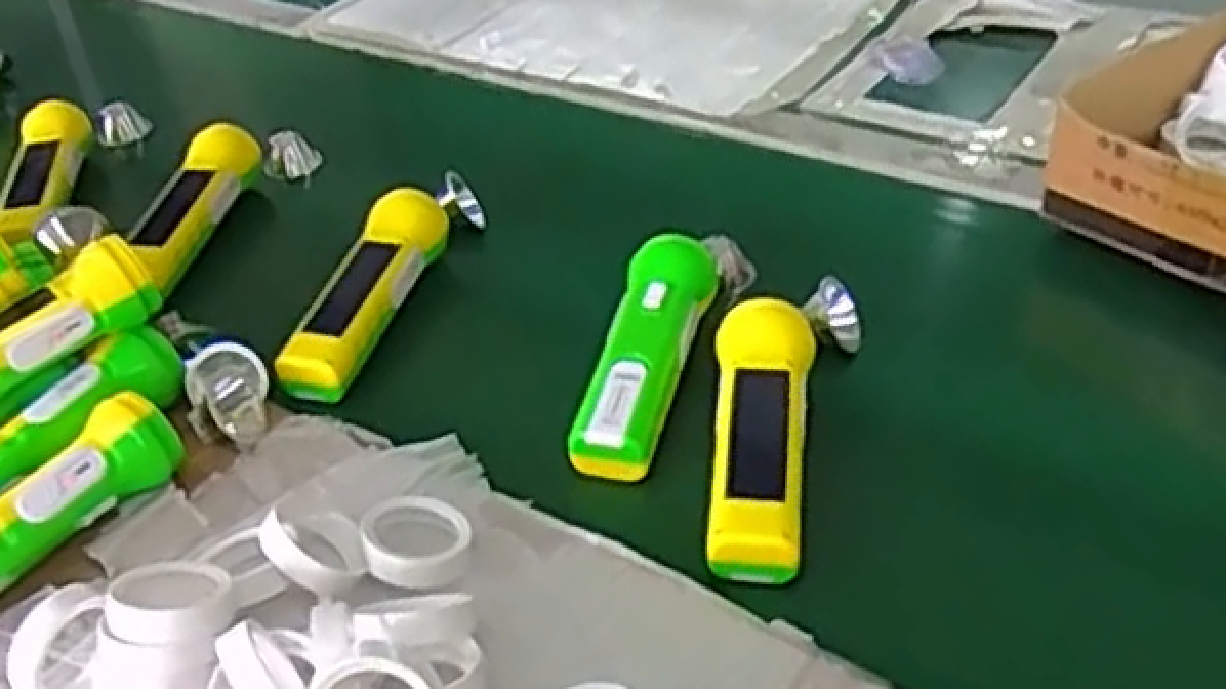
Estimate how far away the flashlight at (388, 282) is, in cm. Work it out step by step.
Edges: (460, 176), (283, 392)
Physical size: about 17.6 cm
Apparent size = sqrt((460 - 283)^2 + (392 - 176)^2) = 279 px
Focal length: about 1270 px
Distance from the camera = focal length * physical size / apparent size = 1270 * 17.6 / 279 = 80.1 cm
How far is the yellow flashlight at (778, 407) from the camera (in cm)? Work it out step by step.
Edges: (787, 301), (774, 586)
Physical size: about 14.6 cm
Apparent size = sqrt((787 - 774)^2 + (586 - 301)^2) = 285 px
Distance from the camera = focal length * physical size / apparent size = 1270 * 14.6 / 285 = 65.1 cm
